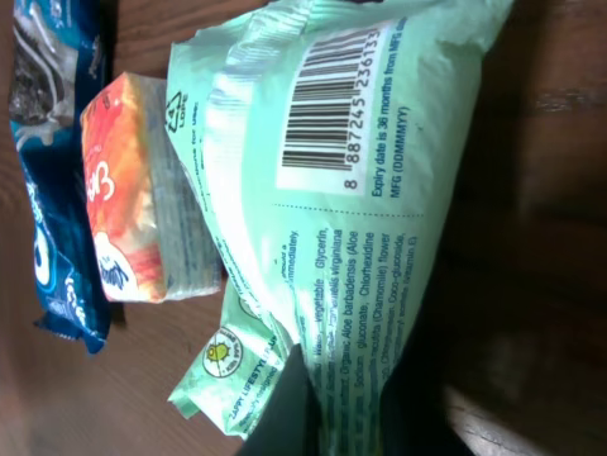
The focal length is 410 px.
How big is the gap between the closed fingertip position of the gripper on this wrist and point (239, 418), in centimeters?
3.1

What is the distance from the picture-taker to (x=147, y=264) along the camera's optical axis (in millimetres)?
130

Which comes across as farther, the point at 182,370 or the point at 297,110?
the point at 182,370

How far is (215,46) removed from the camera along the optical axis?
0.311 feet

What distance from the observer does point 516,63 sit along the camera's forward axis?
7.5 centimetres

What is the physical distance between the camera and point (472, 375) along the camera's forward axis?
88 mm

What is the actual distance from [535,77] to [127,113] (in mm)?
113

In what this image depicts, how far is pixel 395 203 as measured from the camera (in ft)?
0.212

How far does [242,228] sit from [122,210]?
6.7 cm

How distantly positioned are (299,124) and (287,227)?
0.059 ft

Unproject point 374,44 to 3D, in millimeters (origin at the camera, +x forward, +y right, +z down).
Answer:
(65, 12, -30)

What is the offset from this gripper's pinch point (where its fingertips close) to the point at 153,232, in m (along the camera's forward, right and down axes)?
(0.037, -0.054, -0.033)

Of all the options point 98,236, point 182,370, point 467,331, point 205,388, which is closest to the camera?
point 467,331

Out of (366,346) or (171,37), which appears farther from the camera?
(171,37)

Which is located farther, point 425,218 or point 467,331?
point 467,331

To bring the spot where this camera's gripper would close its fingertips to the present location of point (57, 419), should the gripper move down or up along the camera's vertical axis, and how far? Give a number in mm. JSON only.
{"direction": "down", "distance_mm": 110}

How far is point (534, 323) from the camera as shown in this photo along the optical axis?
0.078 metres

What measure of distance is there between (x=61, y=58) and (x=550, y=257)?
20.1 centimetres

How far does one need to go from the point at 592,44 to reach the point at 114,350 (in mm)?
245

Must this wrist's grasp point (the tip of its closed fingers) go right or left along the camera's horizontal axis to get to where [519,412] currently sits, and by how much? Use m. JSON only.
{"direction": "right", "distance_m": 0.037}

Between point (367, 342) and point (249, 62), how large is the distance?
0.059 m

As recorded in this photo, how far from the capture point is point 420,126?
0.063 meters

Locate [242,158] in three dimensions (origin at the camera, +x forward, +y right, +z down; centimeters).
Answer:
(7.9, -1.1, -1.3)

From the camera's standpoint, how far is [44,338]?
32.5 centimetres

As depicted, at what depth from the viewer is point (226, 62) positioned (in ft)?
0.288

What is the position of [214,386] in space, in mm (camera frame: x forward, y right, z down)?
(112, -24, 43)

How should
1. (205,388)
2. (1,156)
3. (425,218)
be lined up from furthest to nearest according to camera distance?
(1,156)
(205,388)
(425,218)
